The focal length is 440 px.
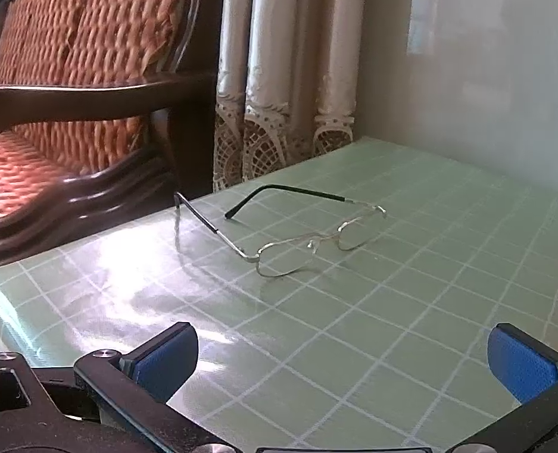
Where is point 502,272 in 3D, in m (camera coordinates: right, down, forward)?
(0.166, 0.036, 0.302)

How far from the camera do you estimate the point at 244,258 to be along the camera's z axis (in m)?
0.312

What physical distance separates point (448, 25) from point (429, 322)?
0.474 metres

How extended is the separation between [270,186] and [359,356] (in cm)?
23.3

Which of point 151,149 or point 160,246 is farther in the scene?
point 151,149

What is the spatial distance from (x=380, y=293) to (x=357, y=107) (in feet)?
1.563

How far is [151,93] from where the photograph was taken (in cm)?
63.1

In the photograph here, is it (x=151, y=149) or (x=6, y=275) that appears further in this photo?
(x=151, y=149)

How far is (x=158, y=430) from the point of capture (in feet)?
0.227

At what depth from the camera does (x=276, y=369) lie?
0.709ft

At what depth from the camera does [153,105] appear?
2.118 feet

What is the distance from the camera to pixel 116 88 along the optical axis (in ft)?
1.902

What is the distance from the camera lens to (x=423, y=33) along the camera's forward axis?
576 millimetres

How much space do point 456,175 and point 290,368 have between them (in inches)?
14.68

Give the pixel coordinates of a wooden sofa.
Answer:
(47,77)

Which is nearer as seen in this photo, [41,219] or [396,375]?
[396,375]

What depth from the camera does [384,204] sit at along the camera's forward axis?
0.411 metres

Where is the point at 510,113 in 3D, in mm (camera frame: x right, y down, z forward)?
(307, -153, 525)
